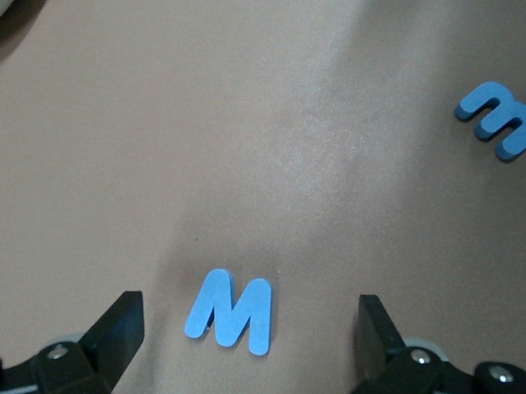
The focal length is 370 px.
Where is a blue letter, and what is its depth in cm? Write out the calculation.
Pixel: (213, 303)
Endpoints: (196, 300), (271, 320)
Size in pixels = sqrt((271 - 196)**2 + (320 - 300)**2) = 78 px
Physical size ~ 3.5 cm
Distance = focal length * physical size / size in pixels = 370 * 3.5 / 78 = 16.6 cm
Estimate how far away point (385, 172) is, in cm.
18.0
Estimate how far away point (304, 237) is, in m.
0.17
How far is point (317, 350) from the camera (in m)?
0.16
